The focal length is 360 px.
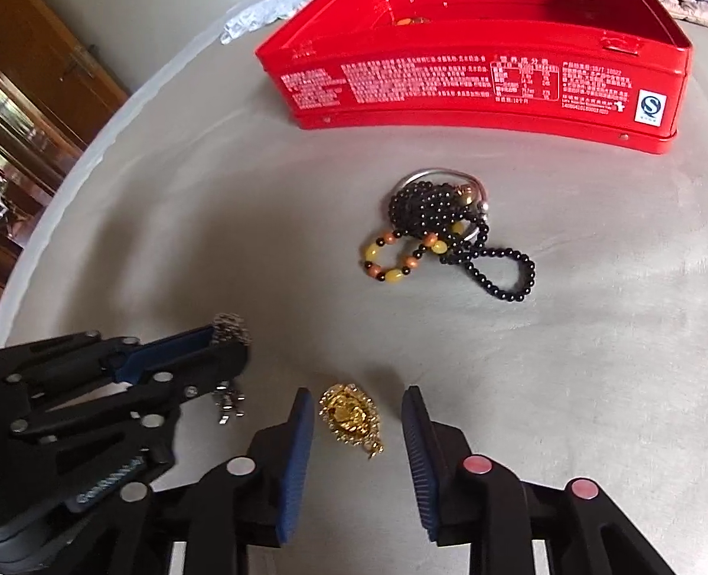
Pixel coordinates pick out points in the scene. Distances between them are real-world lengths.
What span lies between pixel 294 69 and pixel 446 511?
8.81 inches

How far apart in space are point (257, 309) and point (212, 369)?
45mm

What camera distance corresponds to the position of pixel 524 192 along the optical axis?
0.499 feet

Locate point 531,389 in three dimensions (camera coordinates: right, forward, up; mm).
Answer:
(63, 114, -36)

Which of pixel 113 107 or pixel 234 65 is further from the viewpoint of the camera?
pixel 113 107

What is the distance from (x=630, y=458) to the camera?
88 mm

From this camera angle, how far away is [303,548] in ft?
0.374

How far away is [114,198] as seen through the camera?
1.073ft

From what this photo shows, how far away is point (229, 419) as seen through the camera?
0.501 feet

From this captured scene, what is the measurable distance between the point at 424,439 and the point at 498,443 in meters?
0.040

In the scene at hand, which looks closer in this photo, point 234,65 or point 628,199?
point 628,199

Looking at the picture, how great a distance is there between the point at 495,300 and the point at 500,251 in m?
0.021

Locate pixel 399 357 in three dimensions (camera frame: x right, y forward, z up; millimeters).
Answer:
(18, 139, -27)

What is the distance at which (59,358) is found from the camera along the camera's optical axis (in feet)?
0.395

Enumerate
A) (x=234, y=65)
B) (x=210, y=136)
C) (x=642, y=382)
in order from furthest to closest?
(x=234, y=65), (x=210, y=136), (x=642, y=382)

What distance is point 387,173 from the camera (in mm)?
187

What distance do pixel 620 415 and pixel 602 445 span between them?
0.013 m

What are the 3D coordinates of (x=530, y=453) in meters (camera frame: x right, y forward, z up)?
(0.061, 0.104, -0.056)

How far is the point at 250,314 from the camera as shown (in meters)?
0.176

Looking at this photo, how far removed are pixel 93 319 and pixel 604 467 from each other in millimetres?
335

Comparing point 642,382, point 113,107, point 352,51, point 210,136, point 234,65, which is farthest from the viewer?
point 113,107

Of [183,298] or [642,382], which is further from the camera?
[183,298]

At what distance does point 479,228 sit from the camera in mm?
137
